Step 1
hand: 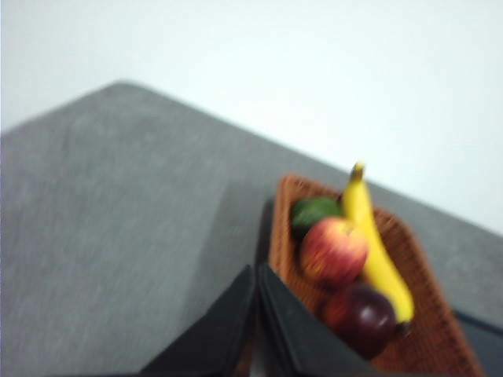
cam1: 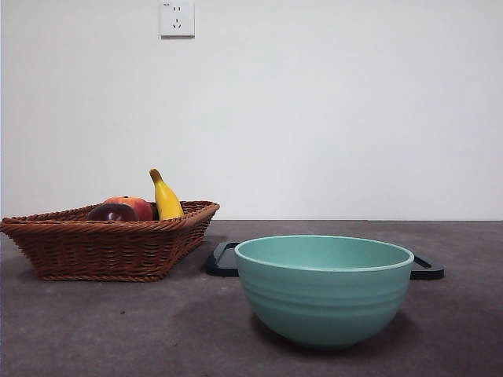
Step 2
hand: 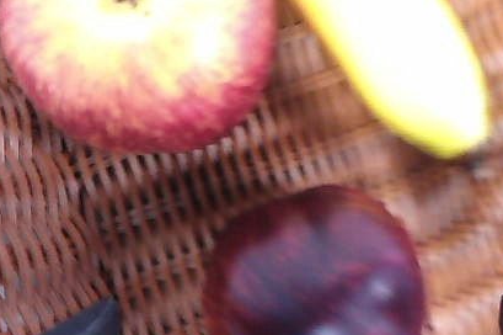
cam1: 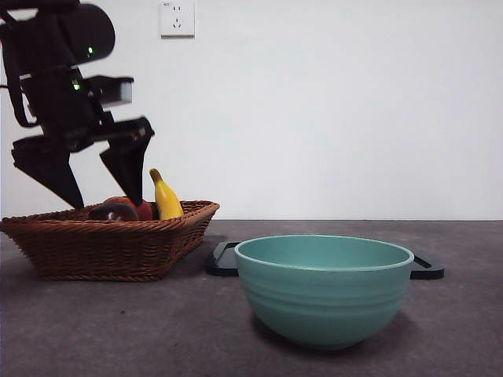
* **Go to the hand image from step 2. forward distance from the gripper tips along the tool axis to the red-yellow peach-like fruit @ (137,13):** 3 centimetres
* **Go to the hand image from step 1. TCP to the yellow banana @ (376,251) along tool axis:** 26 centimetres
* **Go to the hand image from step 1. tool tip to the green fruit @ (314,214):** 31 centimetres
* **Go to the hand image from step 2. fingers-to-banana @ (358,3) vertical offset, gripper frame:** 6 centimetres up
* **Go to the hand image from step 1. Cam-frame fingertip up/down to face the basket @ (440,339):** down
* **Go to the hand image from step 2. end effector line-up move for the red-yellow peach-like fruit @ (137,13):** 4 centimetres to the left, 6 centimetres up
